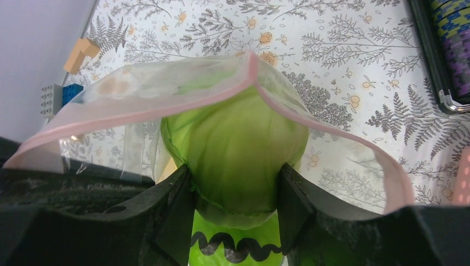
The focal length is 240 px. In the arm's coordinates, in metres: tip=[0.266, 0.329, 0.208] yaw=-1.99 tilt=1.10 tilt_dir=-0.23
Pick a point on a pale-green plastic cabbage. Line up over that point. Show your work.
Pale-green plastic cabbage: pixel (234, 141)
Spot straight below the gripper: (235, 165)
Gap right in the picture ≈ 0.012 m
Gap up in the picture ≈ 0.008 m
Picture right, in the arm's axes = (cos(yaw), sin(yaw)) = (cos(-1.99), sin(-1.99)) = (-0.407, -0.913)
Picture up, in the arm's axes = (-sin(yaw), cos(yaw)) = (0.913, -0.407)
Move = gap right × picture right + gap up × picture up = 0.012 × (-0.407, -0.913) + 0.008 × (0.913, -0.407) = (0.002, -0.014) m
Target = tip + move = (0.266, 0.329) + (0.002, -0.014) = (0.268, 0.315) m
Length of the move = √(0.002² + (-0.014)²) = 0.014 m
Lined up before moving (within 0.02 m)? 0.014 < 0.02, so yes
